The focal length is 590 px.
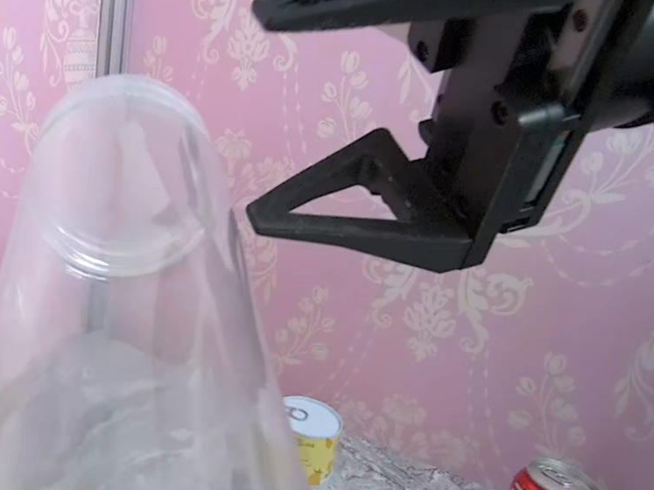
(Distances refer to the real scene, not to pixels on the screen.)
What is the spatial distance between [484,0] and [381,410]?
0.714m

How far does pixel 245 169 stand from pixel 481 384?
381mm

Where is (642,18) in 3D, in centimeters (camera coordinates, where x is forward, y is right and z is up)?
(20.4, 8.0, 5.8)

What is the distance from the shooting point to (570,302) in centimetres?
76.5

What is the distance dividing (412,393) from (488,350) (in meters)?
0.104

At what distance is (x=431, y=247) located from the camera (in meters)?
0.250

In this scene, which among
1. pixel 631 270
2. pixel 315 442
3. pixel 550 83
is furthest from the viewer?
pixel 631 270

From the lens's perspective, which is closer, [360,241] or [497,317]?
[360,241]

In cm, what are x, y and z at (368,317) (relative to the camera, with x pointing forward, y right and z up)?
(82.4, 4.3, -8.8)

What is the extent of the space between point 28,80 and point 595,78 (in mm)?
653

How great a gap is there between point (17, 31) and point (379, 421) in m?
0.663

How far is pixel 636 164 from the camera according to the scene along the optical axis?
72.2 cm

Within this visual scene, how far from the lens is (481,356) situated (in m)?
0.800

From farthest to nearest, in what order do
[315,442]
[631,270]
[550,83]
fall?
[631,270] > [315,442] > [550,83]

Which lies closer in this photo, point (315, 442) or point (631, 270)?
point (315, 442)

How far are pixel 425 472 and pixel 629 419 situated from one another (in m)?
0.211

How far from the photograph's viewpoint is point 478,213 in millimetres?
246

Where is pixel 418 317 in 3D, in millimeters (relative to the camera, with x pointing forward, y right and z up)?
(808, 100, -85)

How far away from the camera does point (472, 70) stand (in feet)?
0.810

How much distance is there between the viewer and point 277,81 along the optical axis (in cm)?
78.8

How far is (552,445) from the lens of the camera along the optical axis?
2.638ft

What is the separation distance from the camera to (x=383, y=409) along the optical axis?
84.5cm
